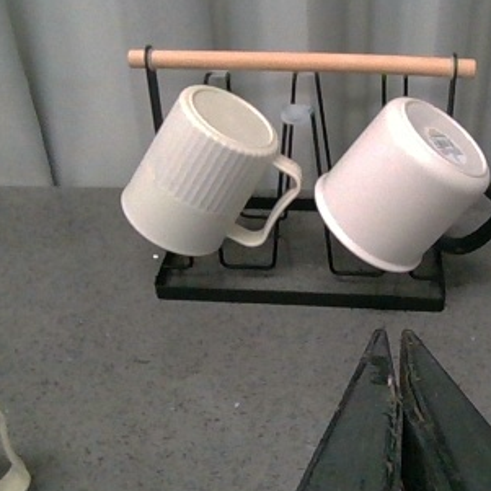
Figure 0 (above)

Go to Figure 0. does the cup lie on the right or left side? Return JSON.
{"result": "right"}

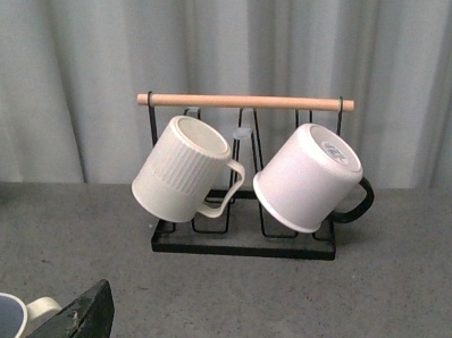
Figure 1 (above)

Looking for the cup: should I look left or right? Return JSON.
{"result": "right"}

